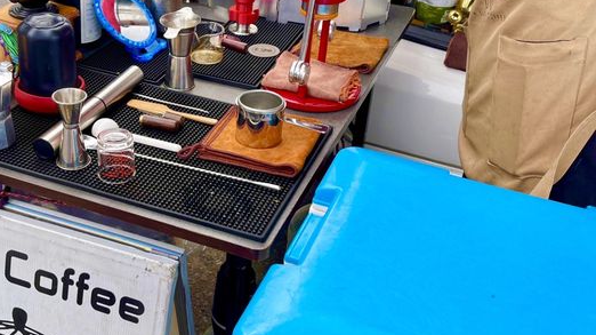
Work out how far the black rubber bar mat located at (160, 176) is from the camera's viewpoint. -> about 1.58 m
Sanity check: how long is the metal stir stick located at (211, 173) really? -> about 0.21 m
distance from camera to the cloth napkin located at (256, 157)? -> about 1.60 m
